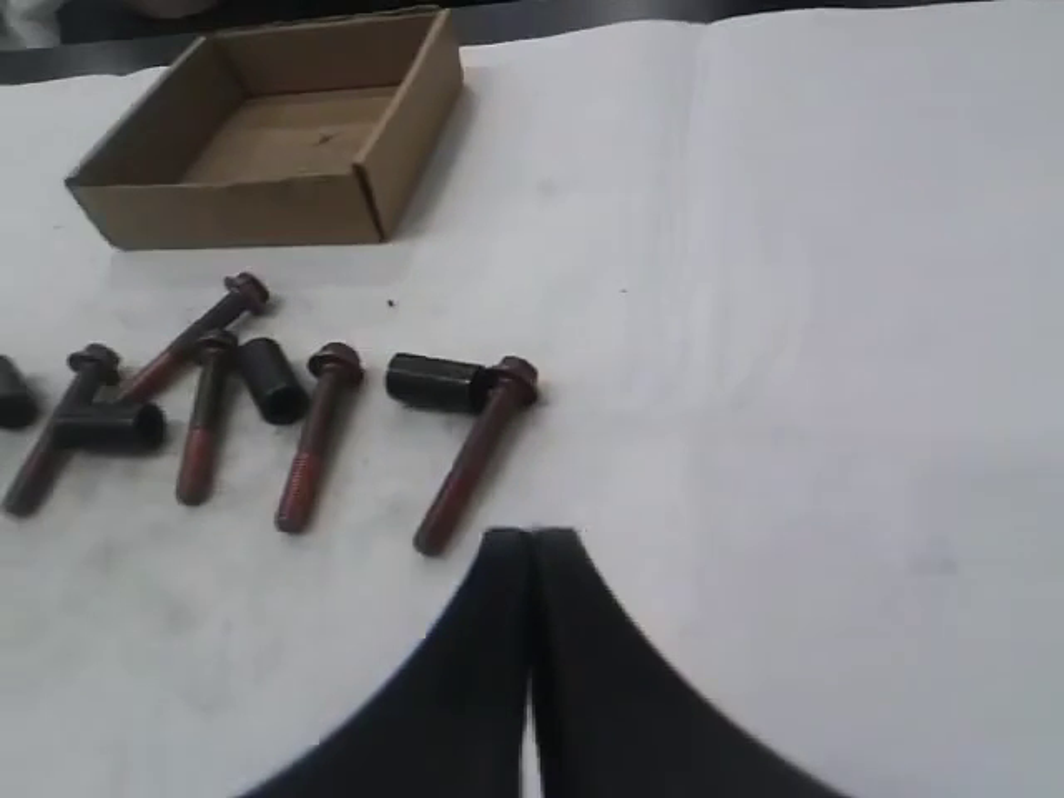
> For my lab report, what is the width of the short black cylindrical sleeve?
0.7 inches
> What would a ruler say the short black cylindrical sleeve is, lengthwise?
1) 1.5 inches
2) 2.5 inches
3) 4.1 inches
1
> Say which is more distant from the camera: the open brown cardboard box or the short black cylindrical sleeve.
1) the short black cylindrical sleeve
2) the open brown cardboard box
2
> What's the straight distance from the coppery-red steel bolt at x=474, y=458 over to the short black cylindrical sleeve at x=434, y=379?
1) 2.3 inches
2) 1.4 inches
2
